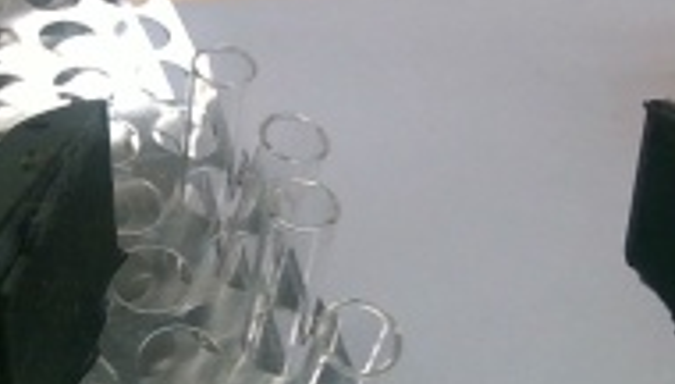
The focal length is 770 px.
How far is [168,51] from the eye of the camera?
0.241 m

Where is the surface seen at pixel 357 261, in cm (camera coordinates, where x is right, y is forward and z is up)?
(0.7, 29.7, -2.6)

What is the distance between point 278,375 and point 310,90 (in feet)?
0.677

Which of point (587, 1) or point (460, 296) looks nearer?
point (460, 296)

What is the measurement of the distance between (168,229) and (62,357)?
0.113 meters

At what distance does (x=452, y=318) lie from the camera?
0.950ft

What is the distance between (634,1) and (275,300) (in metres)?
0.399

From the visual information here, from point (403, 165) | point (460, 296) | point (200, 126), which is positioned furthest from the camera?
point (403, 165)

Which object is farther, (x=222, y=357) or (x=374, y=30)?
(x=374, y=30)

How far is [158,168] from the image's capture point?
0.674 feet

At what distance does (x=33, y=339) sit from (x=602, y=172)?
334mm

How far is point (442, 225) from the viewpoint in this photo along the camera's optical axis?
1.054ft

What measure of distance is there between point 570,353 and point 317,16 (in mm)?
211

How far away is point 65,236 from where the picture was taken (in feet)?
0.261

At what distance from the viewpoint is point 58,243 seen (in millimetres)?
78

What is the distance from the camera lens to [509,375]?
0.279 meters

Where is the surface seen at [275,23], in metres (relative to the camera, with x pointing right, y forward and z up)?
(-0.032, 0.390, 0.087)

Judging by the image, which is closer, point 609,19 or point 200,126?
point 200,126

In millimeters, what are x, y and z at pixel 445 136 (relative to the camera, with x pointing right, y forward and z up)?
(50, 360, 26)

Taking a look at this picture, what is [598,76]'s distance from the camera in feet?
1.400

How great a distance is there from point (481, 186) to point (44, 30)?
0.195 m

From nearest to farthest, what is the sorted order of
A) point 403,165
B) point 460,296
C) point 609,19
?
1. point 460,296
2. point 403,165
3. point 609,19

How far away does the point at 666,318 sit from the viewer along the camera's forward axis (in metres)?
0.316
